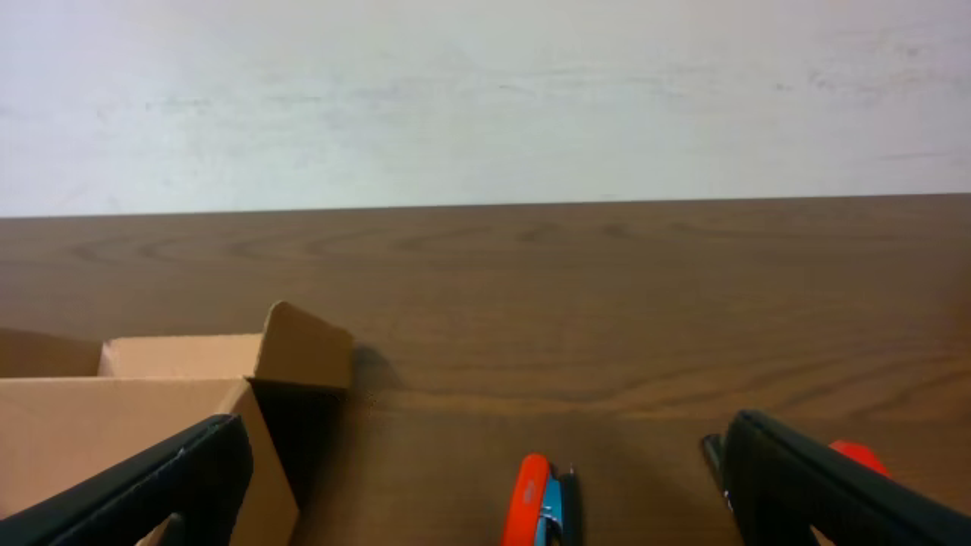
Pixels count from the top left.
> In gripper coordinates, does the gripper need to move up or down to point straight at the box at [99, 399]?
Down.
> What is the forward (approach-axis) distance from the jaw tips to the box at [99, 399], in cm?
About 10.6 cm.
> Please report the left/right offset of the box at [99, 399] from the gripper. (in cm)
Left: 17.6 cm.
